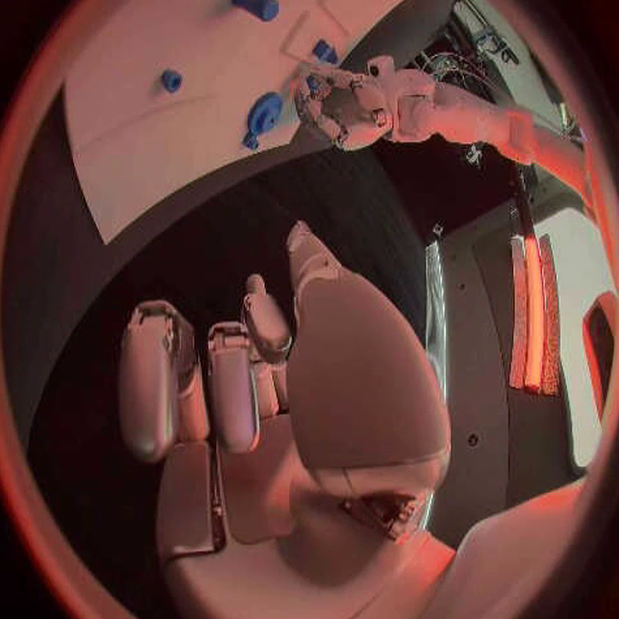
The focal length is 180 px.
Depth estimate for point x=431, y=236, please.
2581 millimetres

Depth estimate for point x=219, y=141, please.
179 millimetres

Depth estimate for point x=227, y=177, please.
300 millimetres

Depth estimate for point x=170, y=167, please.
139 millimetres

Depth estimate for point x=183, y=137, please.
124 millimetres

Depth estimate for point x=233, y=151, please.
224 millimetres

